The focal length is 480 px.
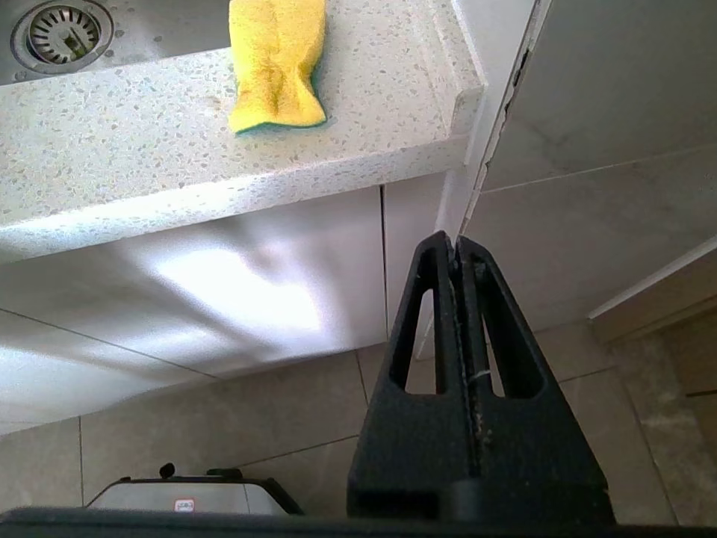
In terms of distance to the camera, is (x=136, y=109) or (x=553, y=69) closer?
(x=553, y=69)

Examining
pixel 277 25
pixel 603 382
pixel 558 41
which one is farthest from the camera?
pixel 603 382

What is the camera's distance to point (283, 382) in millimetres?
1081

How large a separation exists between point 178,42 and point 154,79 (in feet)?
1.076

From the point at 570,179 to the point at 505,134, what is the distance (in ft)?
0.366

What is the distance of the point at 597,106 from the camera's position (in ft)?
0.865

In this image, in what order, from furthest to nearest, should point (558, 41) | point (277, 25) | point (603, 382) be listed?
point (603, 382), point (277, 25), point (558, 41)

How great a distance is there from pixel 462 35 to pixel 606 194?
0.696 feet

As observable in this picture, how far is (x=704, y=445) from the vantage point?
37.27 inches

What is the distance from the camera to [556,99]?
0.820ft

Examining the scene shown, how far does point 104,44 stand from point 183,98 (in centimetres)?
37.4

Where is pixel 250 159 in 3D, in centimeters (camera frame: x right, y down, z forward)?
(-6.4, -6.6, 29.5)

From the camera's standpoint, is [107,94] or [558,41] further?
[107,94]

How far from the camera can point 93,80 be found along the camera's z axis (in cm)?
32.1

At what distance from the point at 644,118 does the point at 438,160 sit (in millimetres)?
134

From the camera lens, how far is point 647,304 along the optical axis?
0.814 metres

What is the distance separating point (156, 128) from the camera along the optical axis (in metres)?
0.305

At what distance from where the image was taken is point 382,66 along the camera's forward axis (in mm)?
312

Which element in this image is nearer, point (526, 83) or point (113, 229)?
point (526, 83)

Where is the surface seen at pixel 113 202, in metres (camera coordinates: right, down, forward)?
(-0.140, -0.039, 0.290)

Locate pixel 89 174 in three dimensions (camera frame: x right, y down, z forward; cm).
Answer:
(-15.7, -5.5, 29.6)

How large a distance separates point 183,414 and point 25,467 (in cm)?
35.0

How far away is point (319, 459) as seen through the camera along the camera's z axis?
3.444ft
